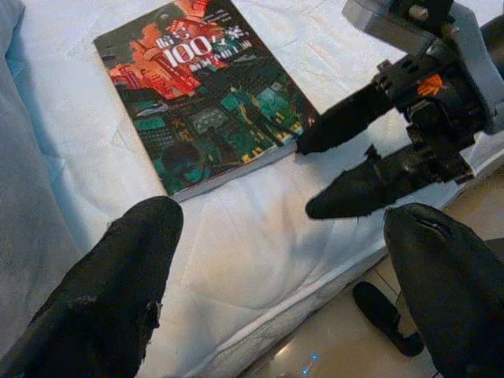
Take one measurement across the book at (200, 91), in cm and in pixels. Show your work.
Physical size ~ 14.1 cm
Edge pixels: (134, 124), (273, 56)
Size in pixels = sqrt((273 - 134)**2 + (124 - 56)**2) = 155 px
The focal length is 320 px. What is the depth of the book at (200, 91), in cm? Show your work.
Distance from the camera = focal length * physical size / size in pixels = 320 * 14.1 / 155 = 29.1 cm
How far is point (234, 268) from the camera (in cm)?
24.4
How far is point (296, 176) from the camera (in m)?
0.27
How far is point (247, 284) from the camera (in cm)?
24.7
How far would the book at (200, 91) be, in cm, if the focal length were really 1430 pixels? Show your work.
Distance from the camera = focal length * physical size / size in pixels = 1430 * 14.1 / 155 = 130.1 cm
